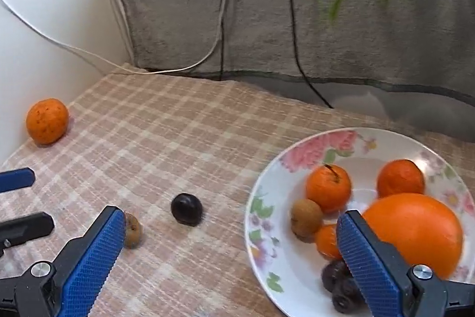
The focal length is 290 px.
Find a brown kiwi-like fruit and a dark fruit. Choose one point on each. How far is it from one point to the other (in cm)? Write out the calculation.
Brown kiwi-like fruit: at (305, 214), depth ≈ 19.0 cm
Dark fruit: at (187, 209), depth ≈ 22.6 cm
Offset in the image plane ≈ 8.8 cm
Depth offset = 22.6 − 19.0 = 3.6 cm
Distance = √(offset in the image plane² + depth offset²) = √(8.8² + 3.6²) = 9.5 cm
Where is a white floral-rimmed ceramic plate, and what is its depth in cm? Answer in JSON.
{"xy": [287, 266], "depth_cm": 17.2}
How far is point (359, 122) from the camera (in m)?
0.293
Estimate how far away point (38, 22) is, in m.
0.351
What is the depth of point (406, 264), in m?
0.071
